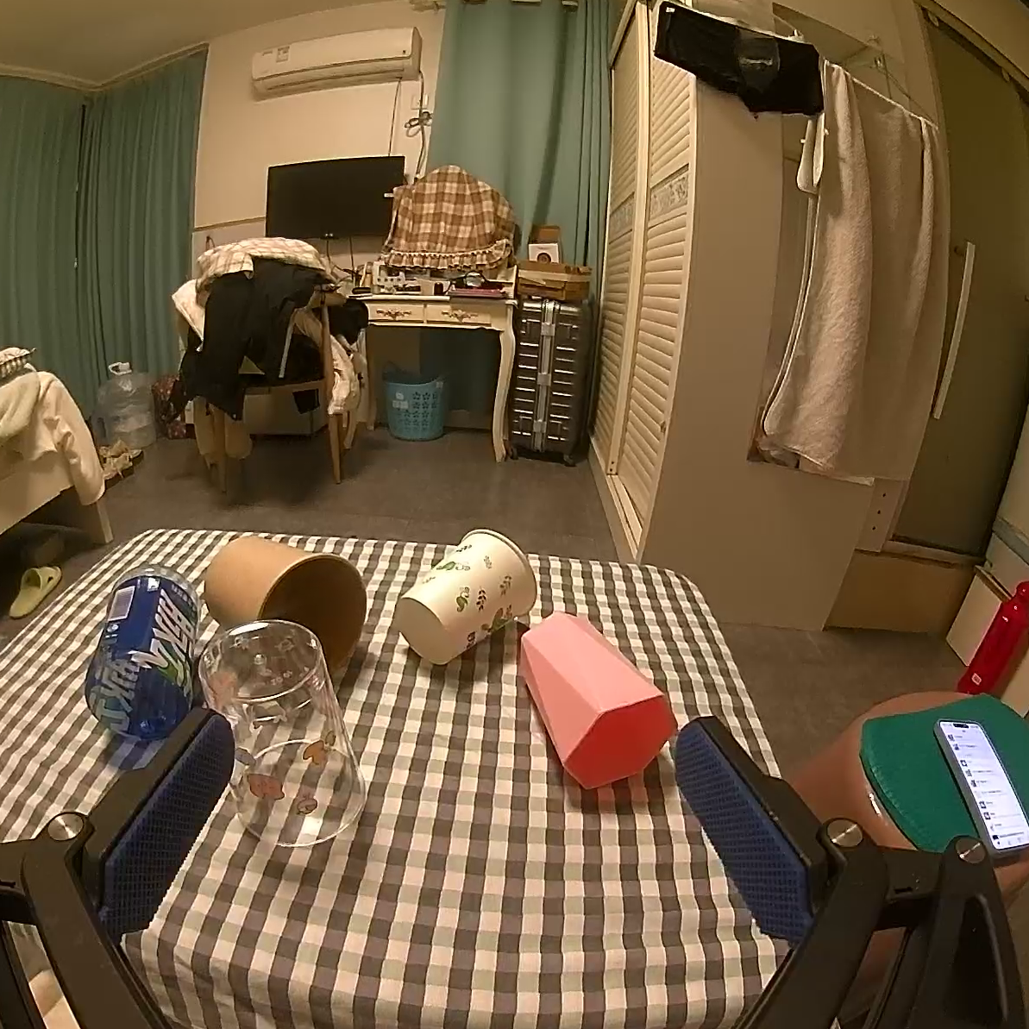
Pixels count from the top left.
Let's figure out how wide the pink cup is. Report lengths in cm. -> 5.8
Could you estimate how far the pink cup is from the camera (cm)? -> 24.0
